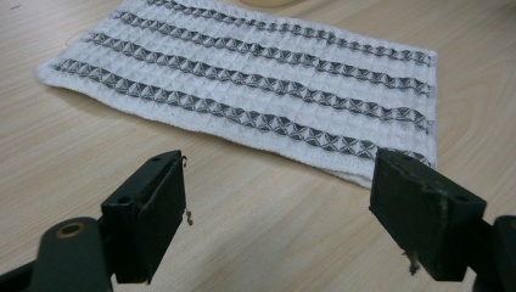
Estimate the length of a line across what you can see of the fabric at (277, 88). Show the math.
Actual size ≈ 27.5 cm
Opposite edges: (79, 40), (433, 127)
Size in pixels = √((433 − 79)² + (127 − 40)²) = 365 px
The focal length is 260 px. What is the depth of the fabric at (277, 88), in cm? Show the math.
Distance = focal length × actual size ÷ size in pixels = 260 × 27.5 ÷ 365 = 19.6 cm
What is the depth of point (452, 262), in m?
0.065
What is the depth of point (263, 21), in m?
0.232
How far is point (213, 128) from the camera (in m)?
0.163
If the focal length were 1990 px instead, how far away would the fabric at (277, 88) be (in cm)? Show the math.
Distance = focal length × actual size ÷ size in pixels = 1990 × 27.5 ÷ 365 = 149.9 cm
